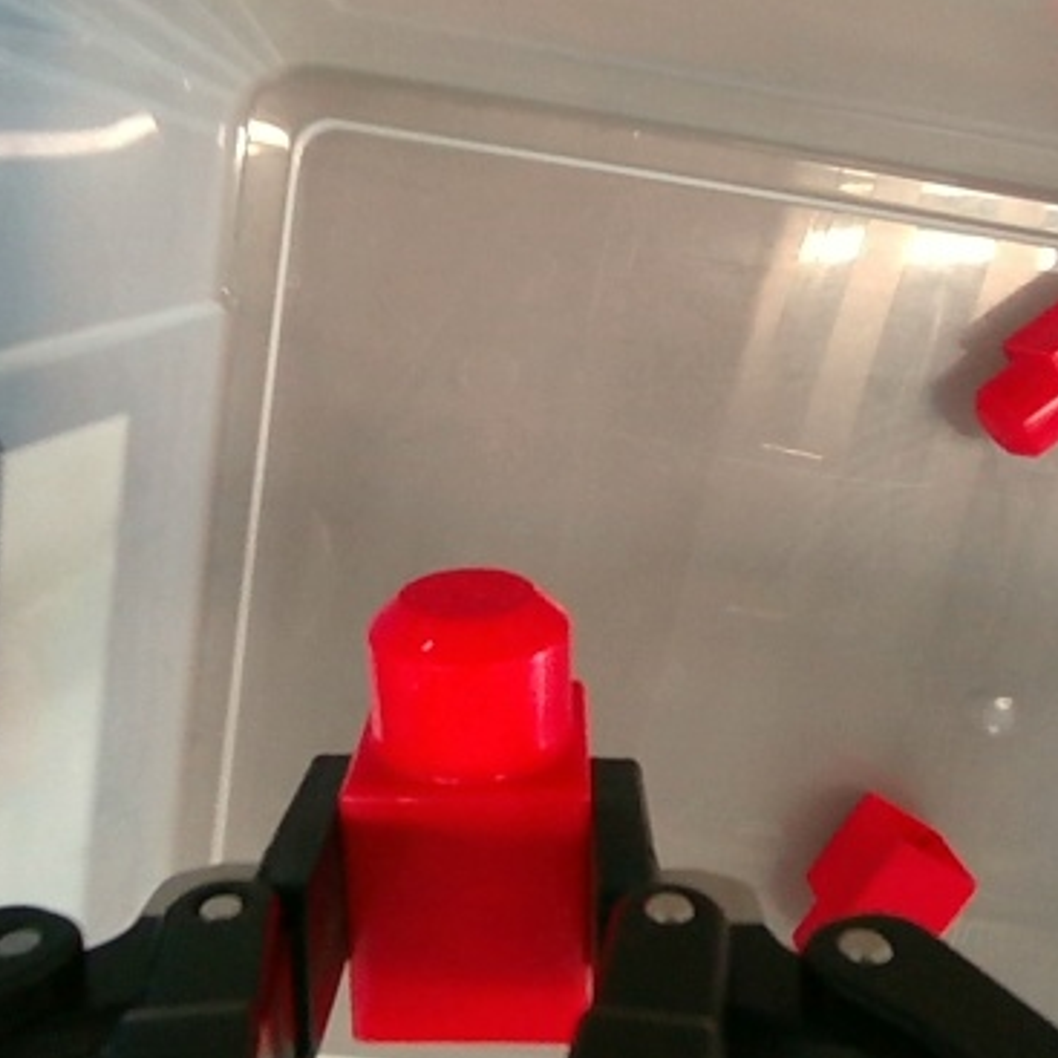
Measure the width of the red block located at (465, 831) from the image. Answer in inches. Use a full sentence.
Edge to edge, the red block located at (465, 831) spans 1.2 inches.

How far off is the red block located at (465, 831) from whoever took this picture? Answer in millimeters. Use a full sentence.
The red block located at (465, 831) has a depth from the camera of 137 millimeters.

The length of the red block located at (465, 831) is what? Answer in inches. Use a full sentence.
Along its longest axis, the red block located at (465, 831) measures 2.4 inches.

